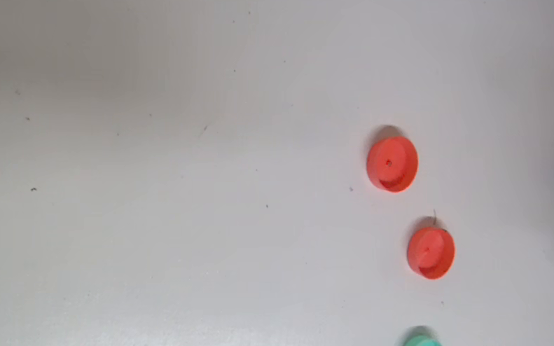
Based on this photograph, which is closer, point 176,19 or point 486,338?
point 176,19

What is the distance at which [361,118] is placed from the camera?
242 millimetres

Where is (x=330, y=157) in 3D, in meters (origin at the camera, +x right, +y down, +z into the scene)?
(0.025, -0.006, 0.236)

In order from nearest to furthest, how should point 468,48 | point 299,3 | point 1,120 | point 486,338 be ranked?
1. point 1,120
2. point 299,3
3. point 468,48
4. point 486,338

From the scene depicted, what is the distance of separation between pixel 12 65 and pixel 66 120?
0.026 metres

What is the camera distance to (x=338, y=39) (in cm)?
23.4

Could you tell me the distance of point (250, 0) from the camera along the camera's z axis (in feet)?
0.702

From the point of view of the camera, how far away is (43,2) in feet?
0.585

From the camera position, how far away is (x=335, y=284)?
0.792ft

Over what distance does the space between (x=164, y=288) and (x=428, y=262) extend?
0.147 metres

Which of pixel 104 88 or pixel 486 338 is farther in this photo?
pixel 486 338

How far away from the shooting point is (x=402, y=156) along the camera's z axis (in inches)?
9.88

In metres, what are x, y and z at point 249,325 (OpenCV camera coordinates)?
(-0.014, 0.070, 0.222)

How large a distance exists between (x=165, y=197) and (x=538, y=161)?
0.740 feet

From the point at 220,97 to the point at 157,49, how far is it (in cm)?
3.3

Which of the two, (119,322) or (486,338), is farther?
(486,338)

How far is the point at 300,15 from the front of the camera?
225 mm

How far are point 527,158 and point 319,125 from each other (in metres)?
0.141

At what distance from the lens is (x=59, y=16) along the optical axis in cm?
18.1

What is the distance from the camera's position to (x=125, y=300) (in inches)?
7.72

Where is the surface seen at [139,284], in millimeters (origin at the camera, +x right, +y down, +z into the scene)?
(-61, 46, 198)

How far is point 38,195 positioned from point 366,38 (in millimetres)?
166

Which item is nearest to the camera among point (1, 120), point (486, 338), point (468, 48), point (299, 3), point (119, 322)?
point (1, 120)
